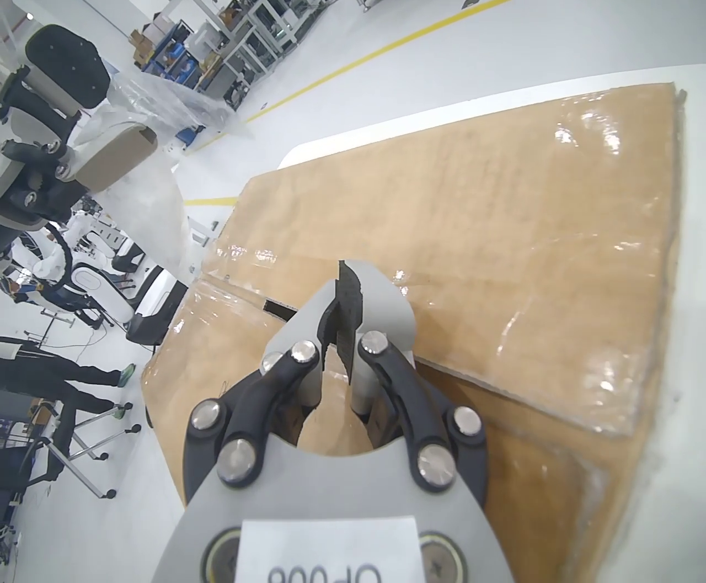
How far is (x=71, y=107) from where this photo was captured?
7.05 inches

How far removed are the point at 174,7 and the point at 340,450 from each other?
690.5cm

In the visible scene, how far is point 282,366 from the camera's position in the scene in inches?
3.09

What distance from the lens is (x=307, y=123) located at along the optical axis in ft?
7.535

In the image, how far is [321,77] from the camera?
2568mm

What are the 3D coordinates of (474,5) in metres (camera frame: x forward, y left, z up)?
(1.516, -0.842, 1.784)

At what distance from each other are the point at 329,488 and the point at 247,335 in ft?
0.422

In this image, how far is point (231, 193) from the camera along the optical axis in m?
2.748

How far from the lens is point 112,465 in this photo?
1768mm

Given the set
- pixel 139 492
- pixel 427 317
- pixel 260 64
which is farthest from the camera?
pixel 260 64

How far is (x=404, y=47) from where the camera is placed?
1.809 meters

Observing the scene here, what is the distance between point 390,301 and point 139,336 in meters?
2.157

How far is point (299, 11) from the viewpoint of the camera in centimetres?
386.7

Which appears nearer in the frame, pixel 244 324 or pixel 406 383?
pixel 406 383

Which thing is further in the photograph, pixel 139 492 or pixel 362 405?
pixel 139 492

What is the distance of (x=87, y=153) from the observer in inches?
5.12

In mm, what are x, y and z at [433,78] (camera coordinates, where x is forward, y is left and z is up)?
(1467, -523, 1195)

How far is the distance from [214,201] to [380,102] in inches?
85.51

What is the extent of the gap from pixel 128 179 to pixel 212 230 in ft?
8.999

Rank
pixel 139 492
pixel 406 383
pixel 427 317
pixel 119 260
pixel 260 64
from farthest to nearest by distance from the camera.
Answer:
pixel 260 64 > pixel 119 260 > pixel 139 492 > pixel 427 317 > pixel 406 383

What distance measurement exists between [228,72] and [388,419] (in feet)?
19.799

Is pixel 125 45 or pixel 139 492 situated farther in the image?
pixel 125 45

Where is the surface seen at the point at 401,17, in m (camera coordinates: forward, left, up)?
(2.055, -0.483, 2.228)
